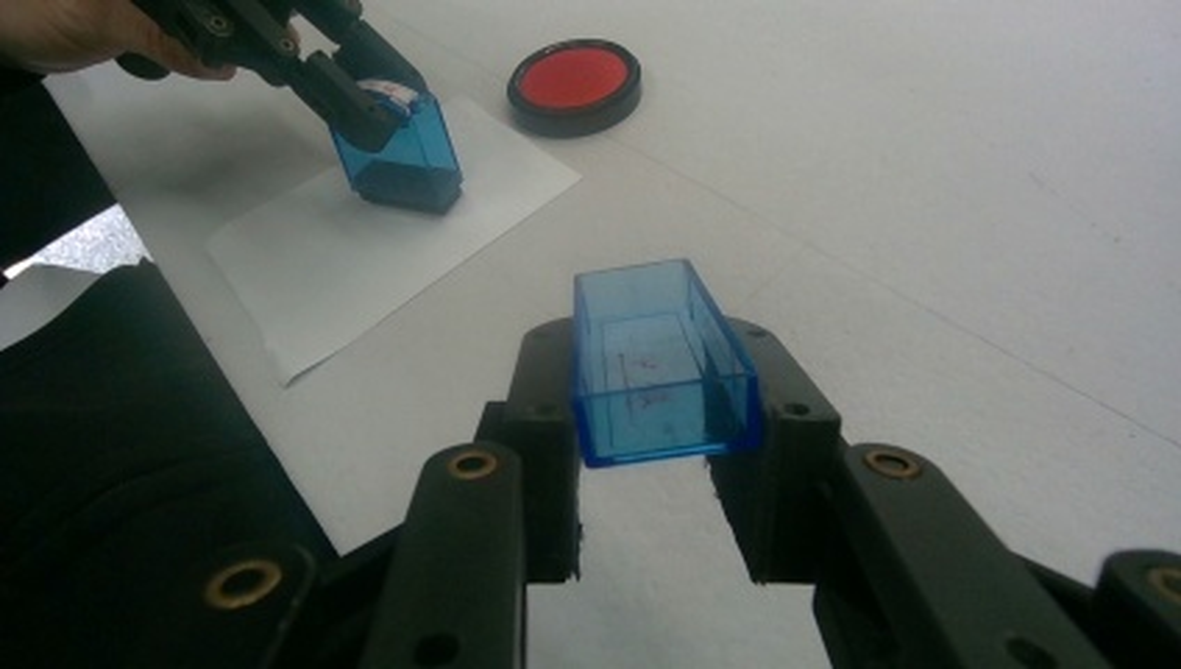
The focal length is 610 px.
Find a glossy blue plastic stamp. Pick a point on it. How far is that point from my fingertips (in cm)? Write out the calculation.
Where the fingertips would meet: pixel (637, 369), depth ≈ 11.2 cm
Glossy blue plastic stamp: pixel (686, 397), depth ≈ 8.0 cm
Ahead = object depth - fingertip depth = 8.0 - 11.2 = -3.2 cm
Right of the fingertips ≈ 0.4 cm
Down from the fingertips ≈ 0.2 cm
Distance = √(ahead² + right² + down²) = √((-3.2)² + 0.4² + 0.2²) = 3.2 cm
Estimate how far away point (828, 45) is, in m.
0.314
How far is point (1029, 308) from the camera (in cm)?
20.8
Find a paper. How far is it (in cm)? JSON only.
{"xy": [327, 257], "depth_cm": 27.2}
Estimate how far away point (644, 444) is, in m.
0.079
